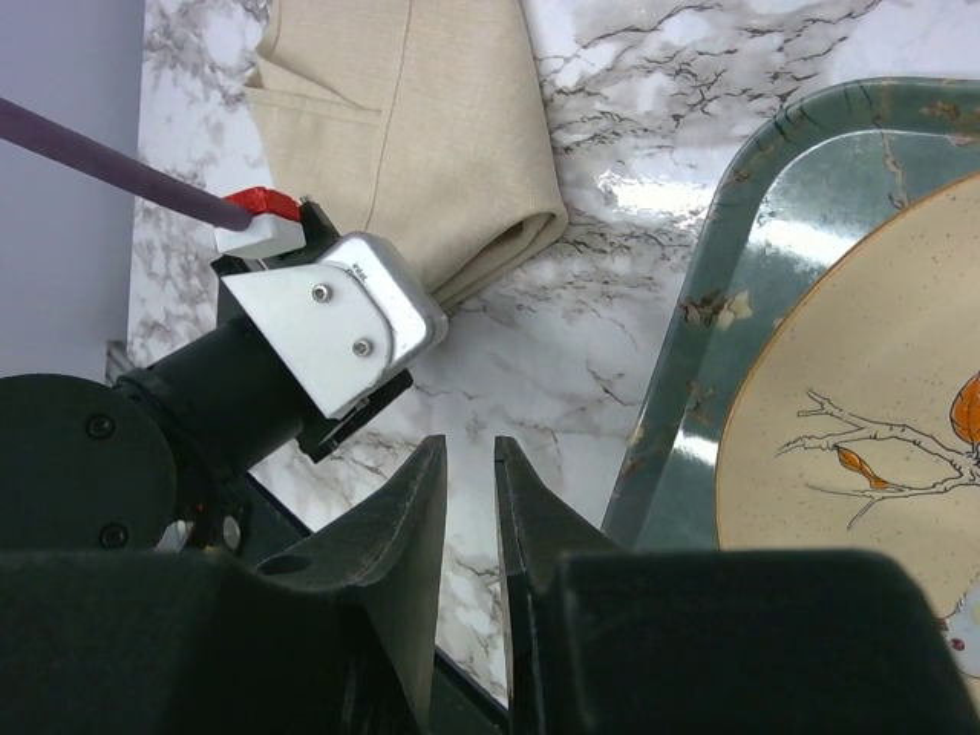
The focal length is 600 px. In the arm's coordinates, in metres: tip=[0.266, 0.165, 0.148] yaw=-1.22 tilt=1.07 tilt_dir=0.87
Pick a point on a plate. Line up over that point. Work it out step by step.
Plate: pixel (852, 432)
Going straight down, the gripper lands at: (691, 414)
Offset right in the picture ≈ 0.061 m
Offset up in the picture ≈ -0.002 m
Picture right, in the arm's axes = (cos(yaw), sin(yaw)) = (cos(-1.22), sin(-1.22)) = (0.344, -0.939)
Picture up, in the arm's axes = (-sin(yaw), cos(yaw)) = (0.939, 0.344)
Move = offset right · picture right + offset up · picture up = 0.061 · (0.344, -0.939) + (-0.002) · (0.939, 0.344) = (0.019, -0.058) m
New position = tip + move = (0.266, 0.165) + (0.019, -0.058) = (0.285, 0.107) m
Distance to move = √(0.019² + (-0.058)²) = 0.061 m
Lined up to begin with (within 0.02 m)? 0.061 ≥ 0.02, so no
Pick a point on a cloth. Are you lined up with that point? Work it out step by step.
Cloth: pixel (400, 111)
Going straight down, the gripper lands at: (691, 414)
Offset right in the picture ≈ -0.178 m
Offset up in the picture ≈ 0.174 m
Picture right, in the arm's axes = (cos(yaw), sin(yaw)) = (cos(-1.22), sin(-1.22)) = (0.344, -0.939)
Picture up, in the arm's axes = (-sin(yaw), cos(yaw)) = (0.939, 0.344)
Move = offset right · picture right + offset up · picture up = -0.178 · (0.344, -0.939) + 0.174 · (0.939, 0.344) = (0.102, 0.227) m
New position = tip + move = (0.266, 0.165) + (0.102, 0.227) = (0.368, 0.392) m
Distance to move = √(0.102² + 0.227²) = 0.249 m
Lined up (within 0.02 m)? 0.249 ≥ 0.02, so no
